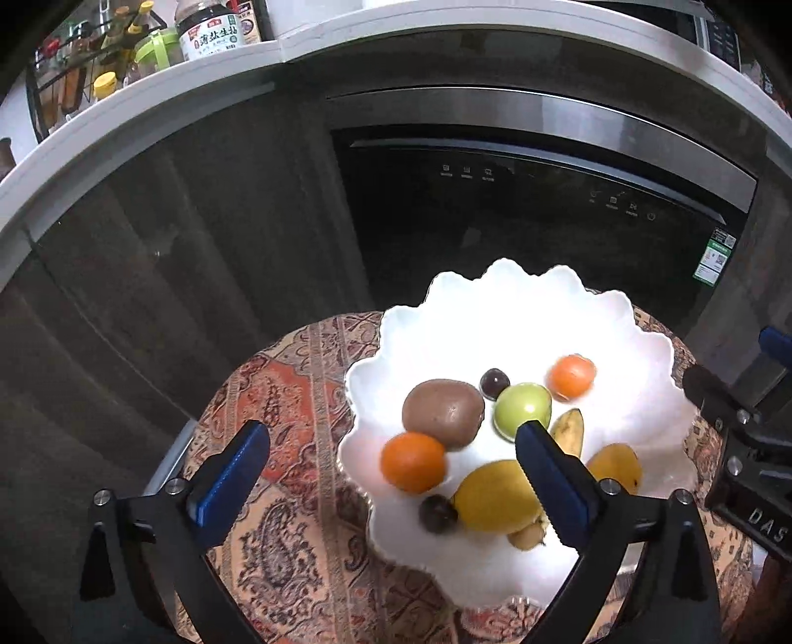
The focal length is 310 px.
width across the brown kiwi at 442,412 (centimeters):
5.9
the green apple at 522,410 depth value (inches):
8.0
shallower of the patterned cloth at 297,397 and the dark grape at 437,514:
dark grape
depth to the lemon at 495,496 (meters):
0.161
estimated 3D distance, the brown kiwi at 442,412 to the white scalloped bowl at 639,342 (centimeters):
19.5
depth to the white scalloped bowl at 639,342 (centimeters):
21.0
